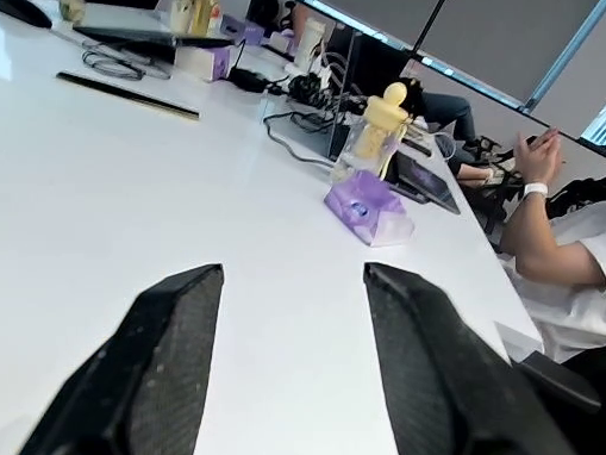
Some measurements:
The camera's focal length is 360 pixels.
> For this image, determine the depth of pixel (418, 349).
Pixel (418, 349) lies at roughly 6.3 centimetres from the camera.
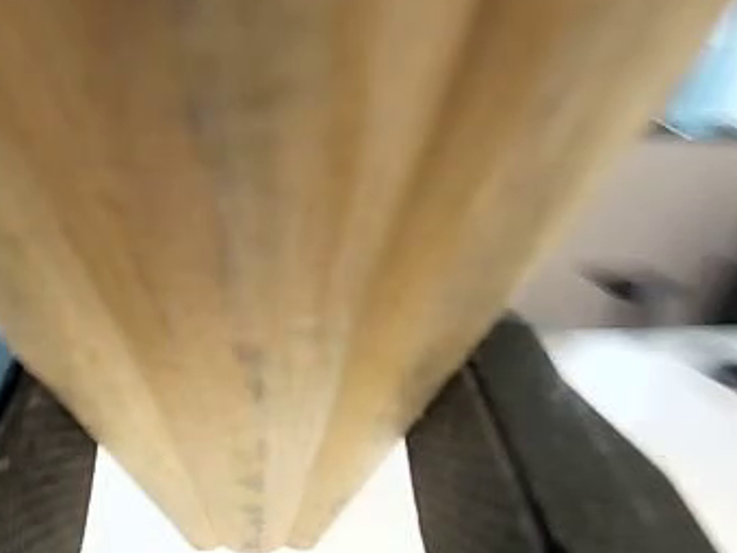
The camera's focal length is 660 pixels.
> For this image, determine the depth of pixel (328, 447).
Pixel (328, 447) lies at roughly 7.9 centimetres from the camera.
